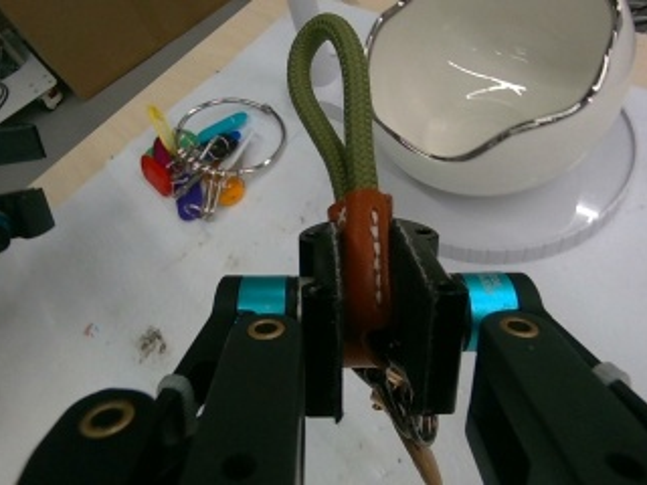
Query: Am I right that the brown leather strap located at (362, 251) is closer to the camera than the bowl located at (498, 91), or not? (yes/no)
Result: Yes.
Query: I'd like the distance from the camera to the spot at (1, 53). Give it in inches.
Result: About 65.6 in from the camera.
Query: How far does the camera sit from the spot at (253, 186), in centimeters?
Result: 32.9 cm from the camera.
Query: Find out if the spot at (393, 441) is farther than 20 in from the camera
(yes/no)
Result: No.
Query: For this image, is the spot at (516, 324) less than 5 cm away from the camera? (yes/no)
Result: No.
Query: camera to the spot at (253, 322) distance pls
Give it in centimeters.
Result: Roughly 7.0 cm.
